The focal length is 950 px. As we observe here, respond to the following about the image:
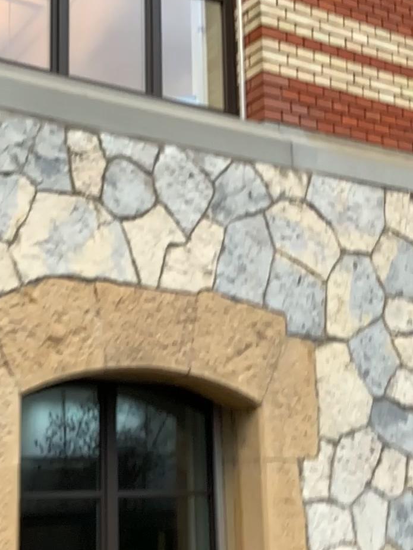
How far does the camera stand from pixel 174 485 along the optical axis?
16.2ft

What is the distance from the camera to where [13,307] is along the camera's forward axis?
416 centimetres

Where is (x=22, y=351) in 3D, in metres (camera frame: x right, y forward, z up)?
(-0.81, 4.15, -0.34)

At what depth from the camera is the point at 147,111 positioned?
483 centimetres

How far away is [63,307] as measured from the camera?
14.1 feet

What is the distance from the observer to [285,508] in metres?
4.77

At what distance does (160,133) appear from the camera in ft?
15.9

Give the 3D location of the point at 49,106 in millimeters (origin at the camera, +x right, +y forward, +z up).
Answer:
(-749, 4518, 803)

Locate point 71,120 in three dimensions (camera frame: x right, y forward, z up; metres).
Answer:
(-0.65, 4.57, 0.75)

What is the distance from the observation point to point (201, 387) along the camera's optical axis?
474 cm

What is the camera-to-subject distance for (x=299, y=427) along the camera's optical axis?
492 centimetres

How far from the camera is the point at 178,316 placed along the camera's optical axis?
4.64 m
